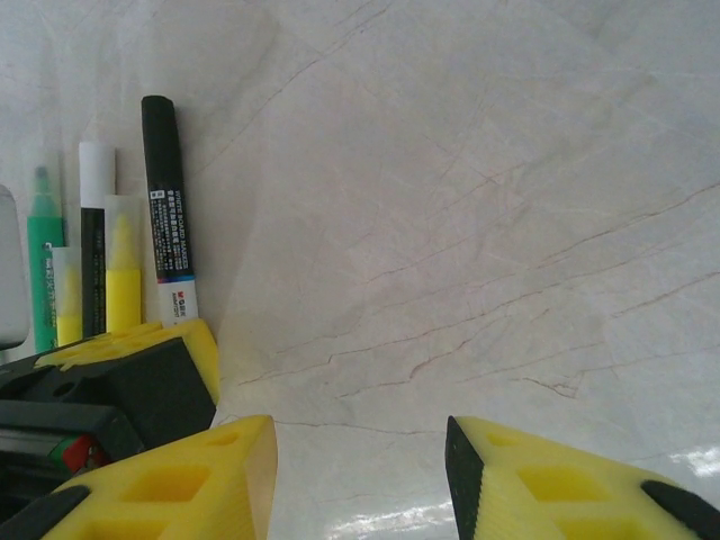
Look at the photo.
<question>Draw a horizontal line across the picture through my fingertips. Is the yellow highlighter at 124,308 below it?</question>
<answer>no</answer>
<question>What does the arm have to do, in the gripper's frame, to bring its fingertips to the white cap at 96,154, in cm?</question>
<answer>left: 12.7 cm, up: 3.0 cm, forward: 14.6 cm</answer>
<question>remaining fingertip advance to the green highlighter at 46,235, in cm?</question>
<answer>14.3 cm</answer>
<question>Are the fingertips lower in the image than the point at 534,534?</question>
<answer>no</answer>
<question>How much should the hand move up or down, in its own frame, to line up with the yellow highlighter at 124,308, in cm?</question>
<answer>down: 3.6 cm</answer>
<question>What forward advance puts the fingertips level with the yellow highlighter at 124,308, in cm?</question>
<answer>11.2 cm</answer>
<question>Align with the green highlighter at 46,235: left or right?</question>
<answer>left</answer>
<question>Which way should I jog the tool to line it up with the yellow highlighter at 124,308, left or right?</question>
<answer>left</answer>
